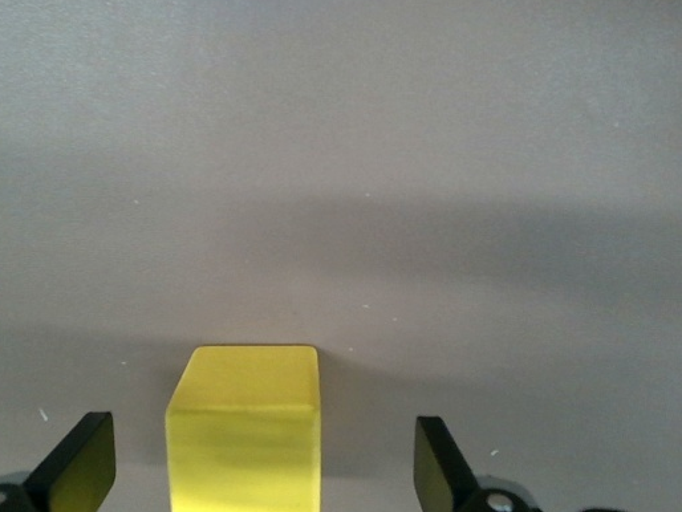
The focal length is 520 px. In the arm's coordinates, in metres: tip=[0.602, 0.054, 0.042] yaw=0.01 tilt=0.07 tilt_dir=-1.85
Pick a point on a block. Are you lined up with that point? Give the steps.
Block: at (244, 439)
Going straight down, the gripper lands at: (269, 428)
Gap right in the picture ~ -0.008 m
Gap up in the picture ~ -0.004 m
Picture right, in the arm's axes = (cos(yaw), sin(yaw)) = (cos(0.01), sin(0.01)) = (1.000, 0.010)
Picture up, in the arm's axes = (-sin(yaw), cos(yaw)) = (-0.010, 1.000)
Move = gap right * picture right + gap up * picture up = -0.008 * (1.000, 0.010) + (-0.004) * (-0.010, 1.000) = (-0.008, -0.004) m
New position = tip + move = (0.602, 0.054) + (-0.008, -0.004) = (0.594, 0.050) m
Distance to move = sqrt((-0.008)**2 + (-0.004)**2) = 0.009 m
Lined up (within 0.02 m)? 0.009 < 0.02, so yes
